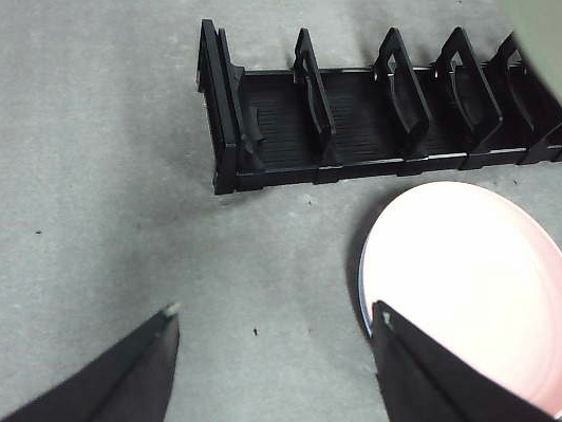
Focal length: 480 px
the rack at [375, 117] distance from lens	462 mm
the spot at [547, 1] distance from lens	209 mm
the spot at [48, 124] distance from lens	401 mm
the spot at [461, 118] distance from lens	470 mm
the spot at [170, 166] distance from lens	410 mm
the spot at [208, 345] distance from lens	358 mm
